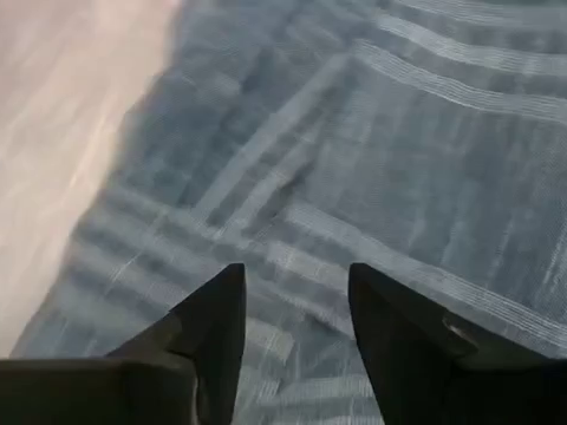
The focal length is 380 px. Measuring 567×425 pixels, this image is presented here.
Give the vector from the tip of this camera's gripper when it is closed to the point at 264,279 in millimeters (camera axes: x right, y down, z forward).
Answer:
(-11, 5, 35)

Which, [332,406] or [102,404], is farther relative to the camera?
[332,406]

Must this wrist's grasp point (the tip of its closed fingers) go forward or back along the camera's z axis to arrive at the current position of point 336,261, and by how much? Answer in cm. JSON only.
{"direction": "forward", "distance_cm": 3.8}

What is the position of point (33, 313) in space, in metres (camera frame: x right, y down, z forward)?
(-0.109, 0.044, 0.159)

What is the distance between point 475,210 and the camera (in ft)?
0.496

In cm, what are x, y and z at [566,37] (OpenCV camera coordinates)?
(11.8, -7.3, 16.6)

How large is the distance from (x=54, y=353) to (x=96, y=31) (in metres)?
0.143

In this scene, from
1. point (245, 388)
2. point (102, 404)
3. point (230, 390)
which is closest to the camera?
point (102, 404)

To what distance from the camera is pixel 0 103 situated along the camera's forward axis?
0.167 metres

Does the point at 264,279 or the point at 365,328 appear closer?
the point at 365,328

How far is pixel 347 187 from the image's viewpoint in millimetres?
154

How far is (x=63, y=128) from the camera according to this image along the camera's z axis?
0.167 meters

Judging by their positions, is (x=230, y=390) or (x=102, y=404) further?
(x=230, y=390)

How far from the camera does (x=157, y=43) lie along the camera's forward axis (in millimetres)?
172

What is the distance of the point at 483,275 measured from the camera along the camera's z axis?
0.148 meters

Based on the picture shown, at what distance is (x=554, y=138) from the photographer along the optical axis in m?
0.155

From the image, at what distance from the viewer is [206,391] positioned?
60mm

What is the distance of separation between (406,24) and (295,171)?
0.267 ft

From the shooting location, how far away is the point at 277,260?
0.147 meters

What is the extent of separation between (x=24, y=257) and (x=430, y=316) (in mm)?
167

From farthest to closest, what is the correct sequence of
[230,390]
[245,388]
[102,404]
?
[245,388]
[230,390]
[102,404]

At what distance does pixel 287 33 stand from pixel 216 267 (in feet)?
0.339

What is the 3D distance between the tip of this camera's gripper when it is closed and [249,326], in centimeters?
4.0

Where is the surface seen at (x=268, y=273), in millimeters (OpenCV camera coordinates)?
(-6, 23, 146)

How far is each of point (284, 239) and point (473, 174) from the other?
0.078 meters

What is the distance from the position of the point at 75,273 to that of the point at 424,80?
166mm

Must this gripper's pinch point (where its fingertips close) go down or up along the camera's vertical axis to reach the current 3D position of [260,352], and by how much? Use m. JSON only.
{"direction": "down", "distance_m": 0.031}
